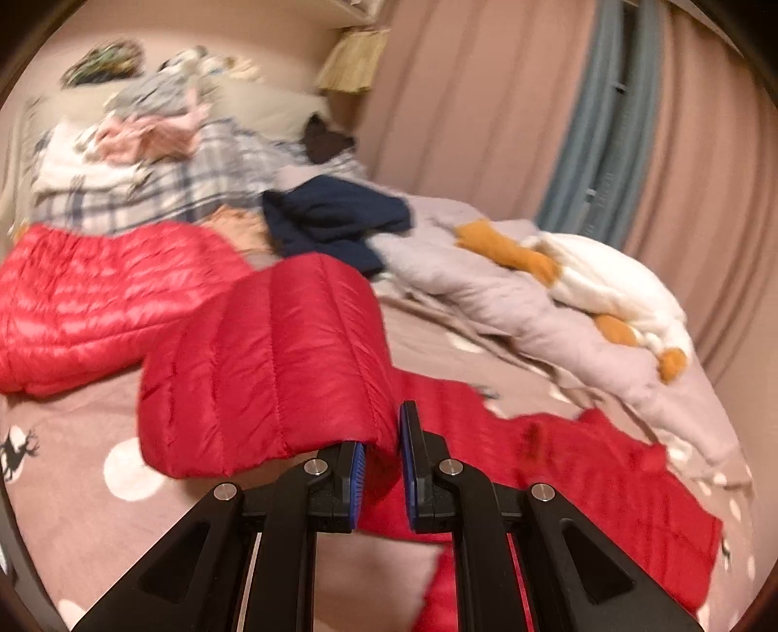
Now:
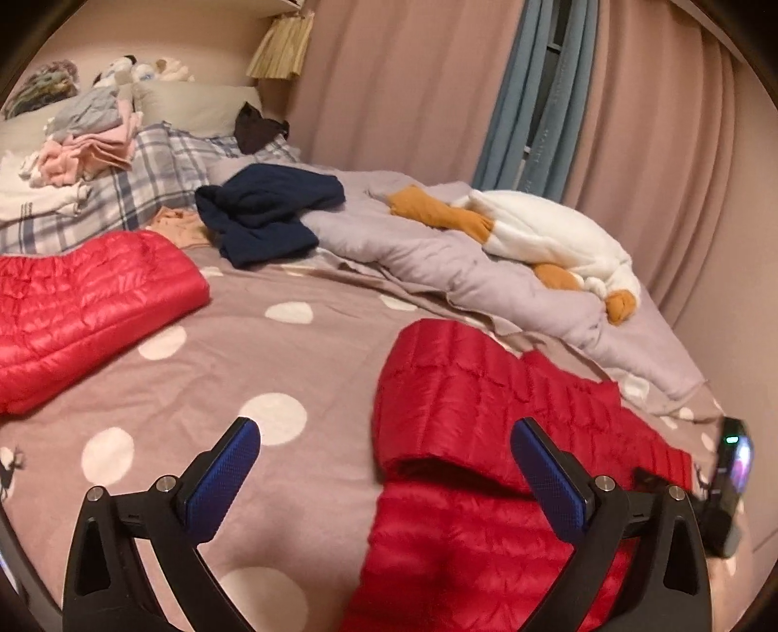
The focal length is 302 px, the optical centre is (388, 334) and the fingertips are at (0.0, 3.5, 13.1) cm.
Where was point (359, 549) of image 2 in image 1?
[409, 604]
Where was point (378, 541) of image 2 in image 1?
[434, 599]
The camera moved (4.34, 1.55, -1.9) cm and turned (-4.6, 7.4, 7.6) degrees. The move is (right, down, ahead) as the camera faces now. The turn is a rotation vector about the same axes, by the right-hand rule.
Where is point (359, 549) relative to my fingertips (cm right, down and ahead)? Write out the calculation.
Match in image 1: (409, 604)
Lens distortion: too large to triangulate
Estimated depth: about 19.0 cm
Right of the camera: about -2.2 cm
Down from the camera: about 16.7 cm
From the fingertips = (right, down, depth) - fingertips = (-2.2, 16.7, 19.0) - (0.0, 3.5, 13.1) = (-2.2, 13.2, 5.9) cm
Between the fingers? no
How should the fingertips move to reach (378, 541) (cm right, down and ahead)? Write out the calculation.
Match in image 1: (434, 599)
Lens distortion: too large to triangulate
Estimated depth: about 18.6 cm
Right of the camera: about -0.8 cm
Down from the camera: about 15.4 cm
From the fingertips = (right, down, depth) - fingertips = (-0.8, 15.4, 18.6) - (0.0, 3.5, 13.1) = (-0.8, 11.9, 5.5) cm
Between the fingers? no
